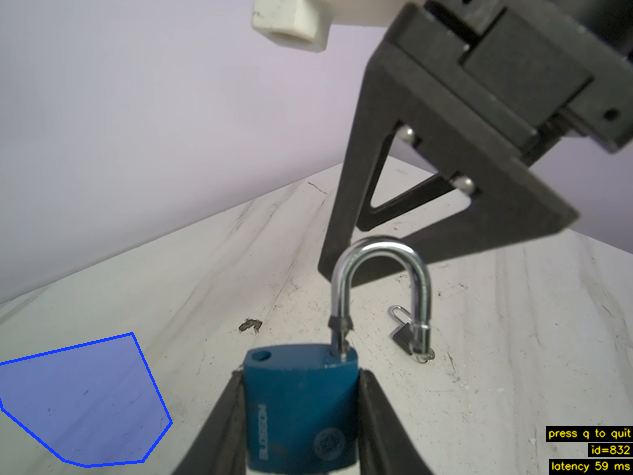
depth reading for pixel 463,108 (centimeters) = 7.2
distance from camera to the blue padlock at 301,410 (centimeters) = 8.4
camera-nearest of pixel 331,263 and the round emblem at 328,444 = round emblem at 328,444
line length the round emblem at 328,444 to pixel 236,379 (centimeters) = 3.4
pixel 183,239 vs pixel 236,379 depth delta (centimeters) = 42.6
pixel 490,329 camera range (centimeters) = 38.1
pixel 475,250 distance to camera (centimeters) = 8.8
